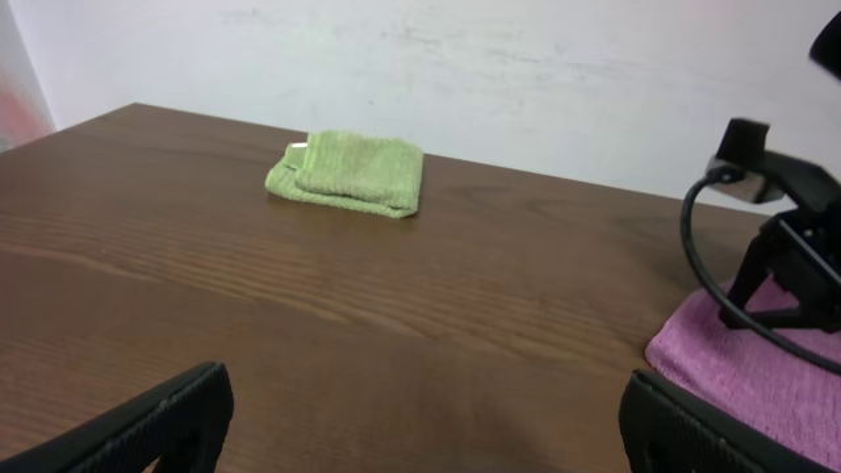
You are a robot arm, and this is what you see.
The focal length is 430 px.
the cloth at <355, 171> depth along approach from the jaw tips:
0.394 meters
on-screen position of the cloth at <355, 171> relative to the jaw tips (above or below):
above
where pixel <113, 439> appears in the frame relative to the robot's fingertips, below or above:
below
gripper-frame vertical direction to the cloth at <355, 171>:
down
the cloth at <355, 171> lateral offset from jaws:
0.078 meters left
